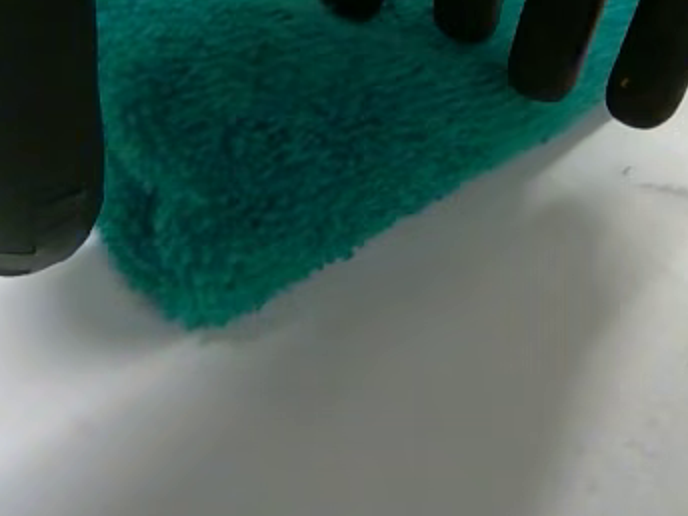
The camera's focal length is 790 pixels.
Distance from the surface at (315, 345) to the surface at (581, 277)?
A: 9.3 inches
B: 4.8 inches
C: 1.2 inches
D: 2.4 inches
D
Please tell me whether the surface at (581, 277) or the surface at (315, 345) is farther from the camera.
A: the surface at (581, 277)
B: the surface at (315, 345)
A
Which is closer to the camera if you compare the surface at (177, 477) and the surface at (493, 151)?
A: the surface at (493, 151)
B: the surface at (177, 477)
B
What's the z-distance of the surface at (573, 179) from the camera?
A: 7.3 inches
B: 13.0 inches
A
